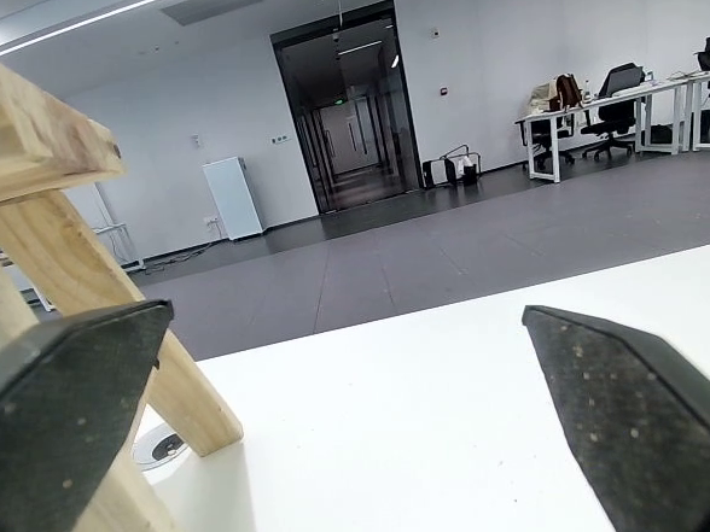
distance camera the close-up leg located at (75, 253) Roughly 0.212 m from the viewpoint.
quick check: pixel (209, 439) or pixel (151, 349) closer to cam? Looks like pixel (151, 349).
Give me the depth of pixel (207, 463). Pixel (207, 463) sits about 0.263 m away.
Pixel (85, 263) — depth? The camera is 0.214 m from pixel (85, 263).
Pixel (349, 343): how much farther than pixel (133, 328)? It's 0.298 m deeper.
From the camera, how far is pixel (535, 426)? 0.225 m from the camera.
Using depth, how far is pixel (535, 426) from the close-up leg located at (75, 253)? The distance is about 0.295 m.
